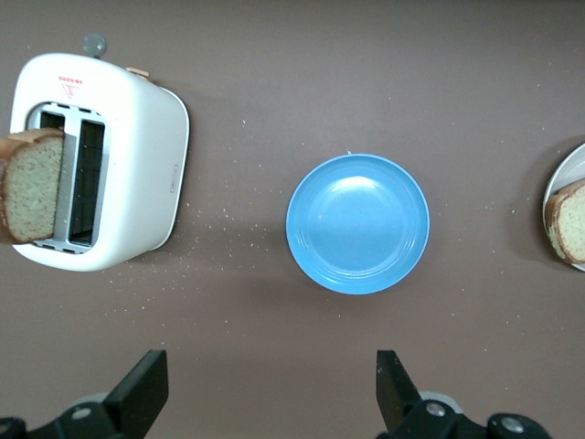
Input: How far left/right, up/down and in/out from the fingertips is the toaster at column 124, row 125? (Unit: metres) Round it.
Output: Left: 0.16 metres, up: 0.14 metres, forward: 0.20 metres
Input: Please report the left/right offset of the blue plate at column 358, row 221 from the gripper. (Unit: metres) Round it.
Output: Right: 0.10 metres
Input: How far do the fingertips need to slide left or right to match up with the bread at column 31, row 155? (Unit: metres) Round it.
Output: Left: 0.23 metres
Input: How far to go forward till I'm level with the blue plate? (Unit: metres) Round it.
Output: Approximately 0.35 metres
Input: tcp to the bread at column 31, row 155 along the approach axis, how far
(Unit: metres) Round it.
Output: Approximately 0.16 metres
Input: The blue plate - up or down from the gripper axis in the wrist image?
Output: Up
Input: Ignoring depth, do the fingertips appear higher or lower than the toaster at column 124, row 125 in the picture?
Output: Lower
